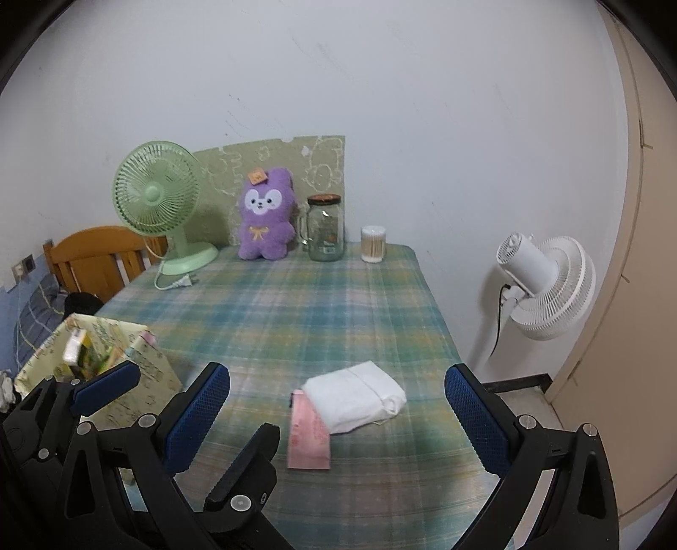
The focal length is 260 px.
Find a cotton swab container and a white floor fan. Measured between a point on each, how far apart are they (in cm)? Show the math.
Cotton swab container: pixel (373, 243), depth ≈ 54.8 cm
White floor fan: pixel (546, 291), depth ≈ 47.7 cm
Gap across the image ≈ 43.5 cm
Depth gap = 54.8 − 47.7 = 7.1 cm
Straight-line distance = √(gap across the image² + depth gap²) = √(43.5² + 7.1²) = 44.1 cm
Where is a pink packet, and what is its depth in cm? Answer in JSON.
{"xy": [308, 435], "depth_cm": 22.0}
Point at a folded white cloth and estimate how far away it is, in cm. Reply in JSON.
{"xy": [354, 400], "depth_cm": 23.5}
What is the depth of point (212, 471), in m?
0.184
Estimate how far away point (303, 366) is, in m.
0.312
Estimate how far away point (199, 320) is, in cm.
39.4
